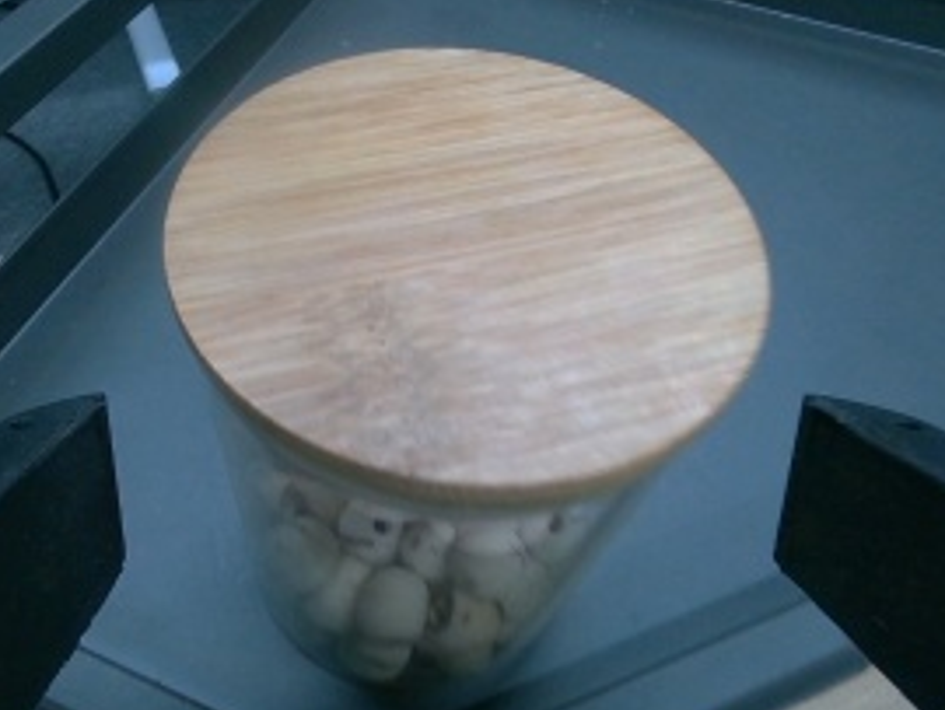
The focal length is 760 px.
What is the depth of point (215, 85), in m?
0.228
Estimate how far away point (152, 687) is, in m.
0.122
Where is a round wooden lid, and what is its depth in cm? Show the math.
Location: (467, 264)
Endpoints: (169, 276), (764, 276)
Span in the image = 764 − 169 = 595 px
True span ≈ 6.6 cm
Distance = focal length × true span ÷ span in the image = 760 × 6.6 ÷ 595 = 8.4 cm
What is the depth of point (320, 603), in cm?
11.2
